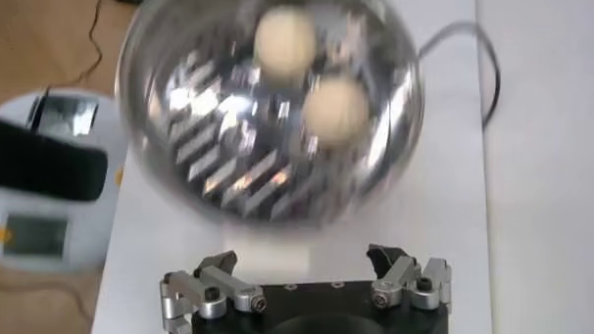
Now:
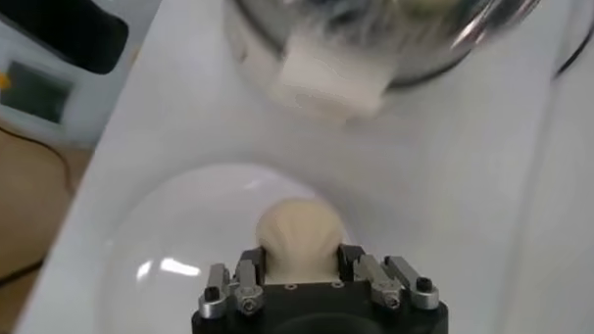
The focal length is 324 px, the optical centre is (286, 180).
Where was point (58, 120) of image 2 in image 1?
[61, 253]
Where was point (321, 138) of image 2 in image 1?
hidden
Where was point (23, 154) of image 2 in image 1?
[35, 288]
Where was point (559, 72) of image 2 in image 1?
[485, 123]
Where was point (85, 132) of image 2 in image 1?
[88, 257]
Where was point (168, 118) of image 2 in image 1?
[147, 272]
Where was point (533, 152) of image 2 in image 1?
[484, 201]
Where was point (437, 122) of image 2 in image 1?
[389, 201]
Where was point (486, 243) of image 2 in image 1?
[466, 299]
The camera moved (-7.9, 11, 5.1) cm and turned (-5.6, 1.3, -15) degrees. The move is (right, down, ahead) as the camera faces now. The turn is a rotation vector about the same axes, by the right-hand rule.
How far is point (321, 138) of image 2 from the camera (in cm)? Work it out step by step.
Same point in image 1: hidden, so can't triangulate
Estimated depth ~ 44.9 cm
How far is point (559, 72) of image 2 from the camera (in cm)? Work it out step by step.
Same point in image 1: (485, 123)
Lens distortion: small
Corrected for the turn = (485, 123) rotated by (5.6, -1.3, 15) degrees = (490, 144)
Shift in y = 144 - 72 = 72 px
Pixels from centre = 144 - 180 = -36 px
Depth = (focal length * move down - pixels from centre * move ahead) / shift = (324 * 11 - (-36) * 5.1) / 72 = (3564 - (-183.6)) / 72 = 3747.6 / 72 = 52.0 cm
